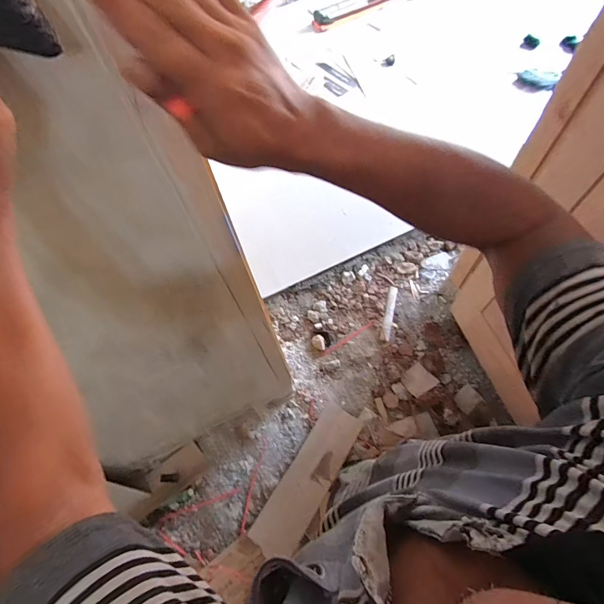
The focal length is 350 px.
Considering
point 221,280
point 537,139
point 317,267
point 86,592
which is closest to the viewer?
point 86,592

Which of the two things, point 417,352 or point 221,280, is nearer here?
point 221,280

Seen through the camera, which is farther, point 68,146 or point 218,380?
point 218,380

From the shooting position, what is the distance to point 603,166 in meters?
0.734

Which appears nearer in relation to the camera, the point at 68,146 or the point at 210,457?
the point at 68,146

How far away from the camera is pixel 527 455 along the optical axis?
23.6 centimetres

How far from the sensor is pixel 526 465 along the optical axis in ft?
0.765

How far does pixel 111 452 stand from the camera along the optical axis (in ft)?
3.739

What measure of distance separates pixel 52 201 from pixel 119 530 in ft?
1.041

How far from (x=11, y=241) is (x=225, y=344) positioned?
58.7 centimetres

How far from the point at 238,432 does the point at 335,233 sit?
3.080ft

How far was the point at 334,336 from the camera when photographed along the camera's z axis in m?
1.530

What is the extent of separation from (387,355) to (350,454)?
0.427 meters

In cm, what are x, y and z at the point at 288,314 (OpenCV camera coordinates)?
(-6.1, 5.8, 158.2)

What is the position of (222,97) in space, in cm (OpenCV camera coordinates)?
(-4.5, -11.8, 20.1)

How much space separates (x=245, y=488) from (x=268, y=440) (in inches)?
7.21

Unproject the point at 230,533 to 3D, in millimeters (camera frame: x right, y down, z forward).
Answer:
(-250, 810, 1220)

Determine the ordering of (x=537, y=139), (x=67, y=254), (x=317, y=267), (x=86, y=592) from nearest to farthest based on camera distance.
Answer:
(x=86, y=592), (x=67, y=254), (x=537, y=139), (x=317, y=267)

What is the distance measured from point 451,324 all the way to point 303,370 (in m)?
0.679

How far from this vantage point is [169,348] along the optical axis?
2.431 ft

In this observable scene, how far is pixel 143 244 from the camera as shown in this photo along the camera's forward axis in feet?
1.565

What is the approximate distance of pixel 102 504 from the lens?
0.273 meters

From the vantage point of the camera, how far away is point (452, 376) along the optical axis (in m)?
1.428
